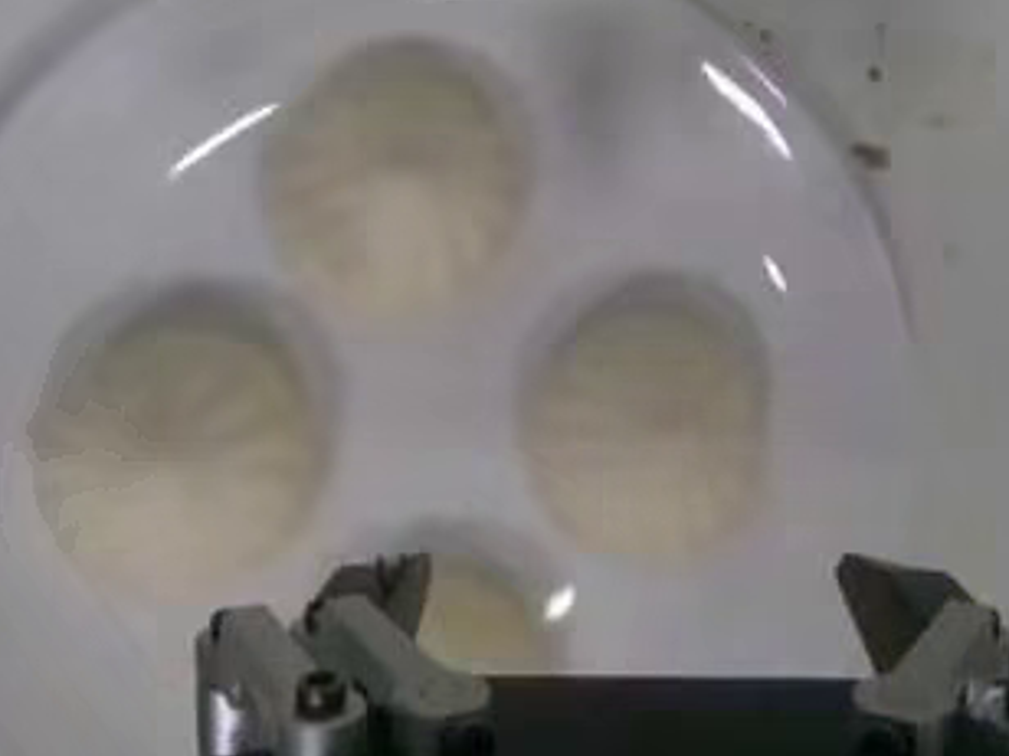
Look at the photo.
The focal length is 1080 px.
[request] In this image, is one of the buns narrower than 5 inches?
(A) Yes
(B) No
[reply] A
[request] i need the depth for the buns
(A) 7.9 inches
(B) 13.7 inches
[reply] B
